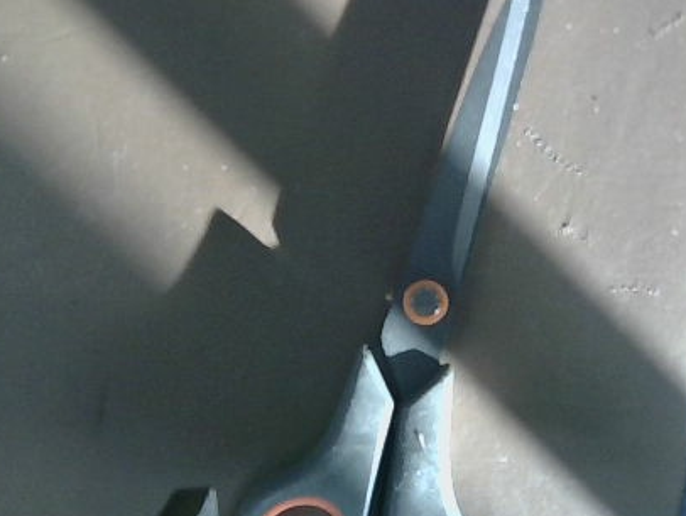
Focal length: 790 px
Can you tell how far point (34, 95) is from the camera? 19.2 cm
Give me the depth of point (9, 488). 20.8 cm
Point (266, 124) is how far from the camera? 18.7 cm
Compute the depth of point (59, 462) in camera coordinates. 20.6 cm
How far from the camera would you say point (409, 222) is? 18.7 cm
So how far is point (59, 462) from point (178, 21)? 11.4 cm
